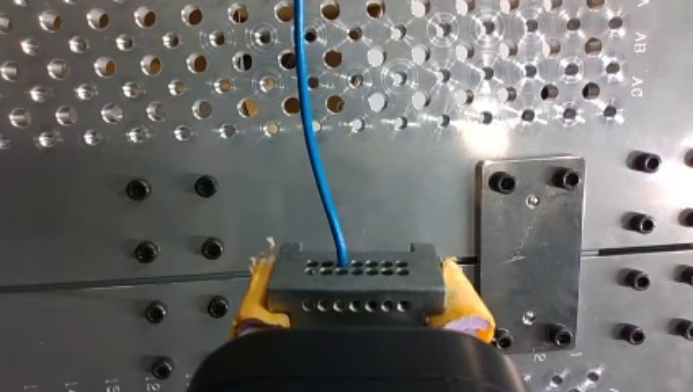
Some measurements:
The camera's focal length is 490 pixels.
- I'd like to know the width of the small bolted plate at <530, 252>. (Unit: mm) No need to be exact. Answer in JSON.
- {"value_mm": 51}
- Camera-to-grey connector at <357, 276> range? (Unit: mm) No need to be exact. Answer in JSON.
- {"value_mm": 116}
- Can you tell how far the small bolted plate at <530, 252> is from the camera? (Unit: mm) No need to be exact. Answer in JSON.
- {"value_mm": 244}
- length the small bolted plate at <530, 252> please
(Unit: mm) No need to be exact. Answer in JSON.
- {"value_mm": 100}
